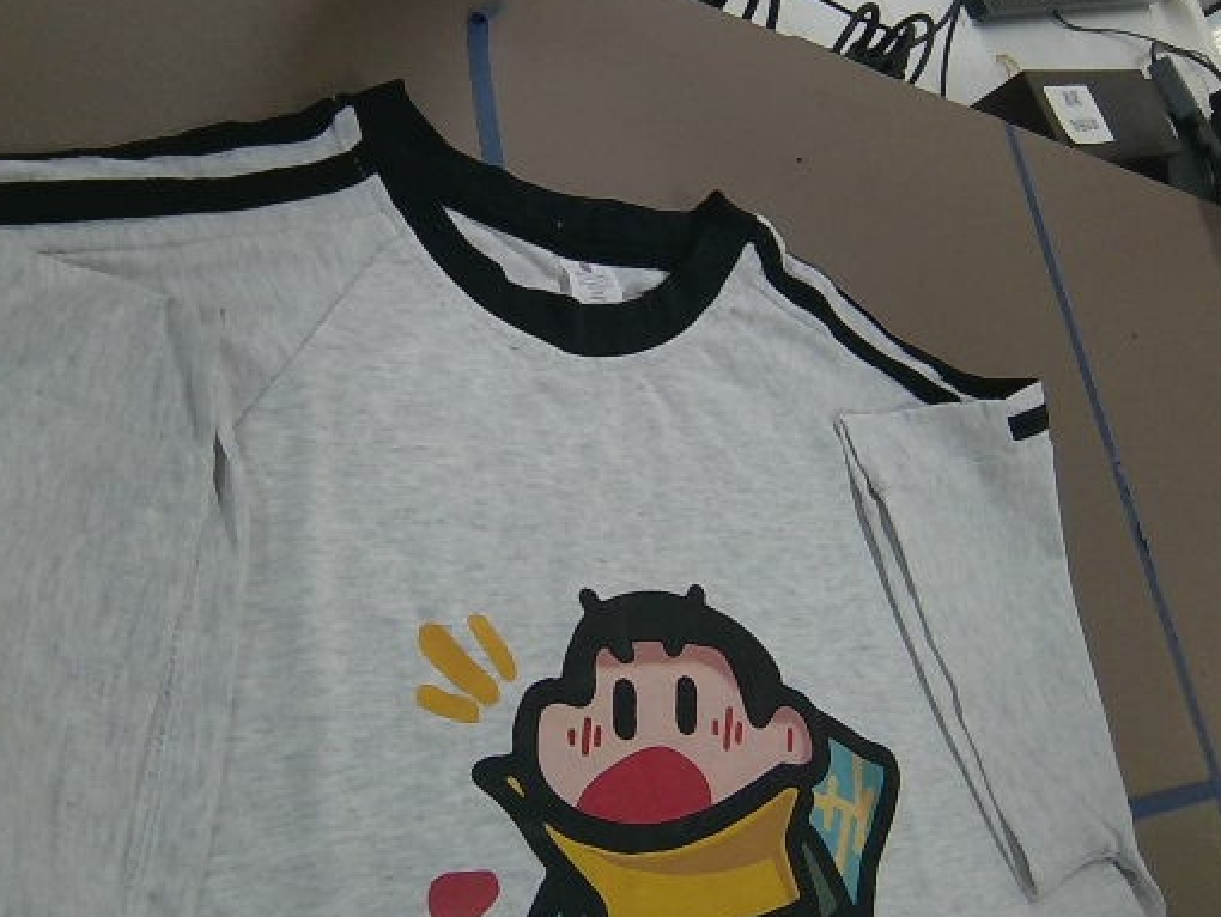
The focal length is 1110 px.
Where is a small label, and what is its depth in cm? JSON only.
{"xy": [1073, 106], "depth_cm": 85.3}
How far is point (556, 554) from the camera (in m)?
0.38
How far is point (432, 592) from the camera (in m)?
0.34
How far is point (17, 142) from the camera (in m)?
0.32
